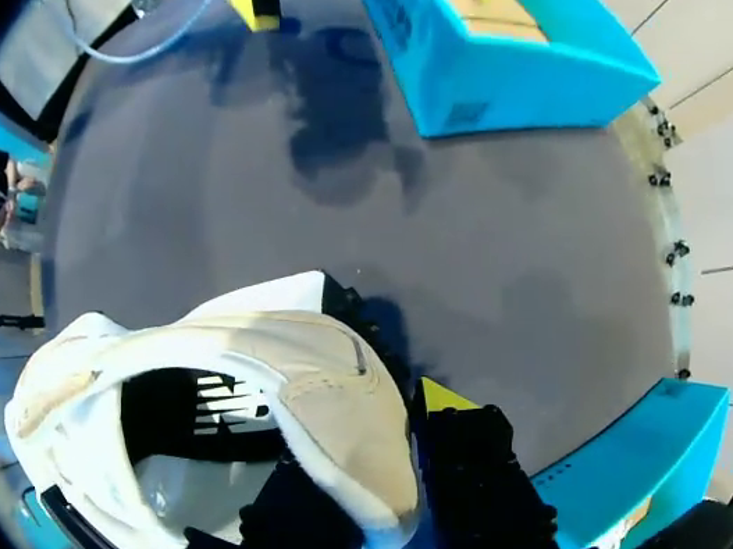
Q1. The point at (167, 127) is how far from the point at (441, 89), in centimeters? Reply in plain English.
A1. It's about 33.1cm.

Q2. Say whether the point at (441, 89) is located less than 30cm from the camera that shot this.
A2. yes

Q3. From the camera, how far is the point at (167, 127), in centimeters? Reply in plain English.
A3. Roughly 27.8cm.

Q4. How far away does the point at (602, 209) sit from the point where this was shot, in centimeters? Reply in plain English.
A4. About 27.5cm from the camera.

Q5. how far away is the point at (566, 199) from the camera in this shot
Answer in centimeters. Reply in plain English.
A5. Depth: 27.5cm.

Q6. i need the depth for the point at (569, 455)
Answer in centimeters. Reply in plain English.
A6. Somewhere near 24.5cm.

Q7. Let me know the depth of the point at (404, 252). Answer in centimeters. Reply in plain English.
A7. Roughly 26.7cm from the viewpoint.

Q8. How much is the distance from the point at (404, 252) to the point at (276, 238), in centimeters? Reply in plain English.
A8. 12.1cm or so.

